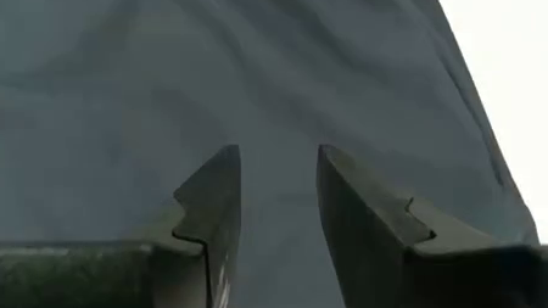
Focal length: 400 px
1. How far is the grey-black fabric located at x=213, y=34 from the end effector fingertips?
13.8 cm
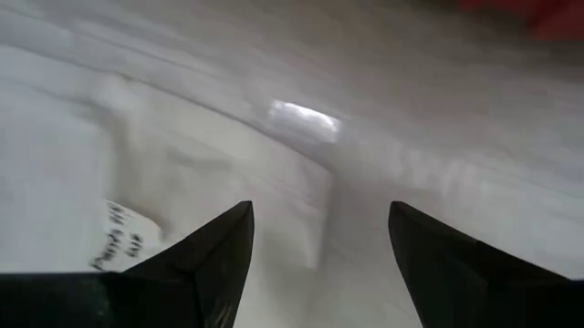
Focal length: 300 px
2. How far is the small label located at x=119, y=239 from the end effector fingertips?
12.8 cm
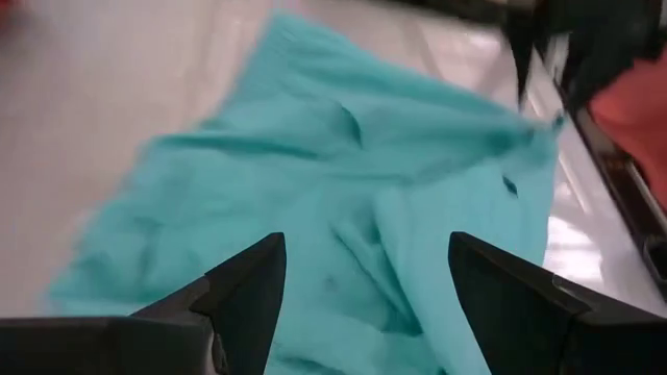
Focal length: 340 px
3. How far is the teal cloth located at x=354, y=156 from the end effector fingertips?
26.6 cm
